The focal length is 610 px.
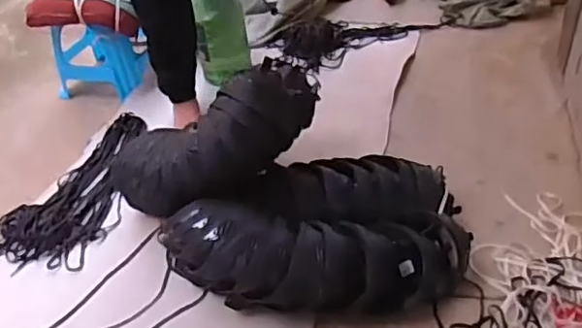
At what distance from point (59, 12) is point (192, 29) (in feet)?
1.460

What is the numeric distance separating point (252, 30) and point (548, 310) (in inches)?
66.43

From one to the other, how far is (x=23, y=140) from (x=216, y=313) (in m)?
1.000

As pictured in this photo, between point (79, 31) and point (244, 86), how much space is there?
45.99 inches

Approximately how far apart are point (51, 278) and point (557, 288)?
1038 mm

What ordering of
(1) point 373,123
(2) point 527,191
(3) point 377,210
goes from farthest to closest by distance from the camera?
(1) point 373,123 > (2) point 527,191 > (3) point 377,210

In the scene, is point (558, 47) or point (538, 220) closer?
point (538, 220)

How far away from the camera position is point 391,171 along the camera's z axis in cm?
128.3

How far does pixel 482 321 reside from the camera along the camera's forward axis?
44.08 inches

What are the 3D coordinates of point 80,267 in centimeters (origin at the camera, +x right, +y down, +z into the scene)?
(-46.1, 22.7, 133.0)

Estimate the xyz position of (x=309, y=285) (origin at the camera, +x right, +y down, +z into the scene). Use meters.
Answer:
(0.033, 0.210, 1.048)

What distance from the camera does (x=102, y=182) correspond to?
1531 millimetres

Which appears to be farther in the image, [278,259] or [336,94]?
[336,94]

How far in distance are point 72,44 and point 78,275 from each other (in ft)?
3.272

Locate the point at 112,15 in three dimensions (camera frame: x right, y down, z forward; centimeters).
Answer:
(-53.1, -44.2, 179.8)

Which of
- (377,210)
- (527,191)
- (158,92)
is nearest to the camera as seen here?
(377,210)

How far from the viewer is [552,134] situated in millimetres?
1591

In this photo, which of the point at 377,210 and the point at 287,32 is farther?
the point at 287,32

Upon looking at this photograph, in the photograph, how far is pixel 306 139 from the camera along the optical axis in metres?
1.607

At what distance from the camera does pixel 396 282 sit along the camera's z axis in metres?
1.166

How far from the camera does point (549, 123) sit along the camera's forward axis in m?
1.628

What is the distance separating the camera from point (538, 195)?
4.581ft

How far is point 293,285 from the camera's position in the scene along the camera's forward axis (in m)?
1.043
